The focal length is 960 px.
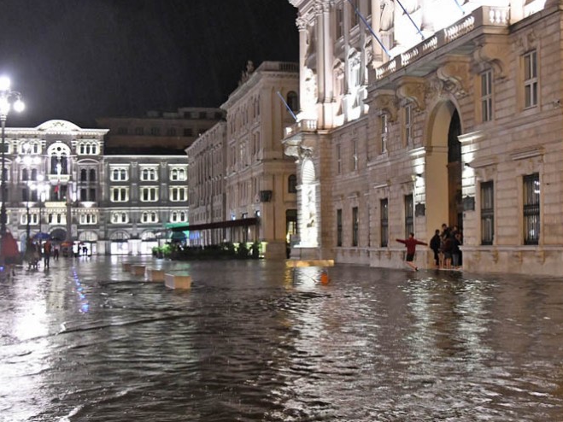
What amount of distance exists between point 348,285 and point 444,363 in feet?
52.0

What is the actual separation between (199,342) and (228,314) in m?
4.09

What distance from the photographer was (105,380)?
9.16 m

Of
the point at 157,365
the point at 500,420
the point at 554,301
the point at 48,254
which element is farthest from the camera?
the point at 48,254

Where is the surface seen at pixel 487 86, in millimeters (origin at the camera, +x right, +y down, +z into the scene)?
(7131, -4307, 32989)

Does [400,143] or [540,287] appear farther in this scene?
[400,143]

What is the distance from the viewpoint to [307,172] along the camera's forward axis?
61323 millimetres

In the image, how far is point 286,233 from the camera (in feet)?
260

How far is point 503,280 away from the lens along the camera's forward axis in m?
26.0

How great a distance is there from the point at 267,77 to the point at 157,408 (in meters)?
72.3

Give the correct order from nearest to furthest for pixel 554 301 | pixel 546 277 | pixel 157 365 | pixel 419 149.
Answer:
pixel 157 365, pixel 554 301, pixel 546 277, pixel 419 149

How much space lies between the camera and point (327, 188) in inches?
2226

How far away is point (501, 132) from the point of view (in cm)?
3142

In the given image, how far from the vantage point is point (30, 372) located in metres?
9.78

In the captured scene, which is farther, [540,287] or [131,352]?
[540,287]

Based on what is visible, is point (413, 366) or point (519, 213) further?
point (519, 213)

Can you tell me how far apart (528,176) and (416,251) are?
10255 millimetres

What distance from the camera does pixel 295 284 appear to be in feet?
87.9

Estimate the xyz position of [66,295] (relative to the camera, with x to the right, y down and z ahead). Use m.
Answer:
(-5.14, 2.03, 23.10)

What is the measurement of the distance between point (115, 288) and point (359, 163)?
1035 inches

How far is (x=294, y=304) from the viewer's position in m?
18.5

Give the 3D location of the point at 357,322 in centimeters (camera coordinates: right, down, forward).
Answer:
(115, 168, 1444)

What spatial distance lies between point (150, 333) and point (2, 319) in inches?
158
